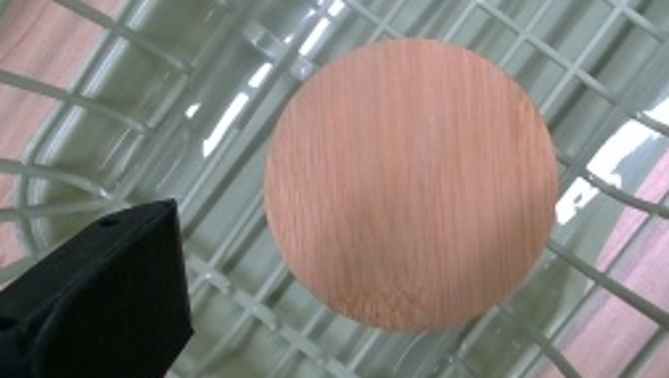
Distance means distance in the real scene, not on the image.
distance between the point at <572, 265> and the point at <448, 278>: 10.1 cm.
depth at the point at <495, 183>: 12.9 cm.
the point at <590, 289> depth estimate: 23.0 cm.
